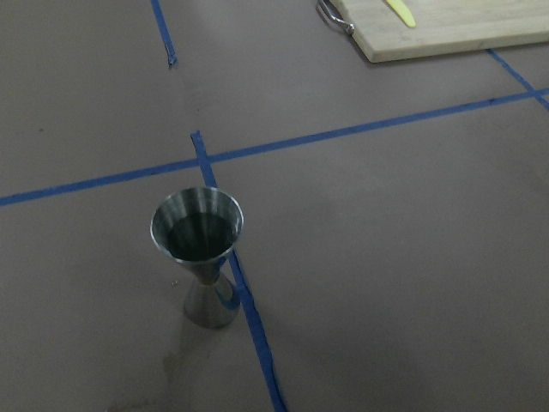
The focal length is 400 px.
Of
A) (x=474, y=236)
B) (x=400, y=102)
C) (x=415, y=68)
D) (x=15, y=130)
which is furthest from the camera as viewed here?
(x=415, y=68)

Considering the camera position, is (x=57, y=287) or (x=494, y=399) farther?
(x=57, y=287)

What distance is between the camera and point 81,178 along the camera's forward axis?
0.363 meters

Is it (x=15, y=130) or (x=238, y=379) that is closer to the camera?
(x=238, y=379)

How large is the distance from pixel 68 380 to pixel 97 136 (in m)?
0.228

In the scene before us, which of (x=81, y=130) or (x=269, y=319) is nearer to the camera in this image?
(x=269, y=319)

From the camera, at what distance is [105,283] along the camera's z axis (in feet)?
1.012

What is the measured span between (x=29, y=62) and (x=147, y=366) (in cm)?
37.7

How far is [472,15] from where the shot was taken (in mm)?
534

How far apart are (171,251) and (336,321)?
0.145 metres

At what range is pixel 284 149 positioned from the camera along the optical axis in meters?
0.399

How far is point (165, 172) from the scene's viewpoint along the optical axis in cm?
37.2

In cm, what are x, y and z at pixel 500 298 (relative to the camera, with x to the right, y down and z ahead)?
(18.2, 7.3, 32.2)

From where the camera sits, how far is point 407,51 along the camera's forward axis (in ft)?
1.586

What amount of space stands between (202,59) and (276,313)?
317mm

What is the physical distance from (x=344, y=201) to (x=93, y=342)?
0.233 m

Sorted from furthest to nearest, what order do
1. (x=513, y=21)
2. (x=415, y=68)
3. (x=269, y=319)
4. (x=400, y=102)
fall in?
(x=513, y=21)
(x=415, y=68)
(x=400, y=102)
(x=269, y=319)

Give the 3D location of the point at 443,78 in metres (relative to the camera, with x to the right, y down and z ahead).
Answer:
(0.202, -0.156, 0.479)

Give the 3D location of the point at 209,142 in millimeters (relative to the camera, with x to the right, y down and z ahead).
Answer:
(-65, -65, 398)

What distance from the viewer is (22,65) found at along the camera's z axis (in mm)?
445

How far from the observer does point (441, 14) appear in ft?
1.738

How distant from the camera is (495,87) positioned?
47.6cm

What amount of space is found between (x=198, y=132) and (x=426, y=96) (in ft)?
0.861
